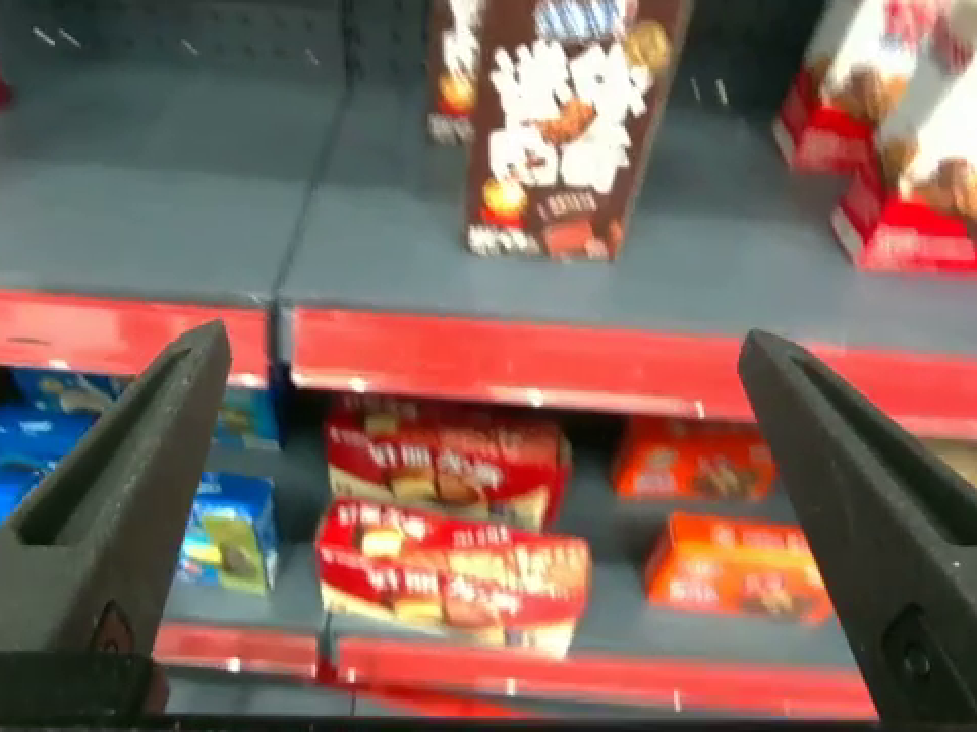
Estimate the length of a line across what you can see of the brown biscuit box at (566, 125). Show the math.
Real span ≈ 9.2 cm
Endpoints: (473, 117), (651, 134)
Span in pixels = √((651 - 473)² + (134 - 117)²) = 179 px
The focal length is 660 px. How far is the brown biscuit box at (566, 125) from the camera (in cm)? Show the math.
Depth = focal length · real span / span in pixels = 660 · 9.2 / 179 = 33.9 cm
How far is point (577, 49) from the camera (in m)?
0.311
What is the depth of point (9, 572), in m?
0.070
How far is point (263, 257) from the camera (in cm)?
37.0
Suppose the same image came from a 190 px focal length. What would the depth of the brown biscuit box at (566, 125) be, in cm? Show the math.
Depth = focal length · real span / span in pixels = 190 · 9.2 / 179 = 9.8 cm
